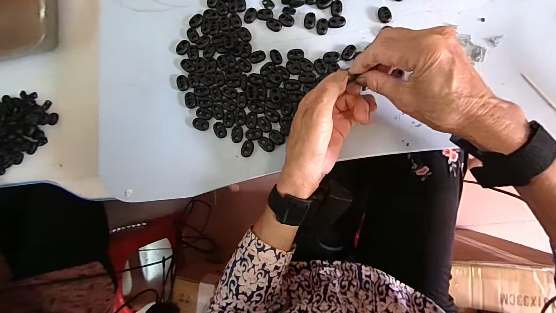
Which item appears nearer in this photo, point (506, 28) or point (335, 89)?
point (335, 89)

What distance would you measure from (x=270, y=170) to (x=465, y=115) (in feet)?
0.687

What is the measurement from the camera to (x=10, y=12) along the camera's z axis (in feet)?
2.063

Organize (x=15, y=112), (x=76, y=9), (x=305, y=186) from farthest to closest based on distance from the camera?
(x=76, y=9) → (x=15, y=112) → (x=305, y=186)

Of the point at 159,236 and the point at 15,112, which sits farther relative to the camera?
the point at 159,236

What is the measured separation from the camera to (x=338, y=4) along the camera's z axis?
34.6 cm

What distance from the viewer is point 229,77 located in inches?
13.87

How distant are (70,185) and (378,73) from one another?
57.8 centimetres

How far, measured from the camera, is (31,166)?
43.7cm

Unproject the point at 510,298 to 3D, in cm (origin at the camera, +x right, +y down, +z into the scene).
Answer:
(43.6, 26.6, 49.3)

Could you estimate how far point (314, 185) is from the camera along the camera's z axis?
0.960ft

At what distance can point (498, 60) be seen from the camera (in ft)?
1.033

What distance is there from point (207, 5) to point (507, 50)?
386 mm

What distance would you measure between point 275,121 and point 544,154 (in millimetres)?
251

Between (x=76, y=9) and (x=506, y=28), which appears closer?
(x=506, y=28)

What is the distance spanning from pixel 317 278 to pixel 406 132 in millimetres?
232

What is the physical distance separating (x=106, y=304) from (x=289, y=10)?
0.651 meters

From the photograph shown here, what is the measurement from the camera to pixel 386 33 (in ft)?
0.805

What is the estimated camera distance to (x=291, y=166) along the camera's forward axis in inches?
10.87

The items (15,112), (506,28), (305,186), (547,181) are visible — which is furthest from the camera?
(15,112)

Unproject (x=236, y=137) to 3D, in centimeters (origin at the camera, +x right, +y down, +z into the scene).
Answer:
(-5.3, -2.5, 33.9)

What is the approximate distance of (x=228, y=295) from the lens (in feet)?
1.014

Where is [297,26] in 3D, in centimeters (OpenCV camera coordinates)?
(2.6, -17.5, 35.4)
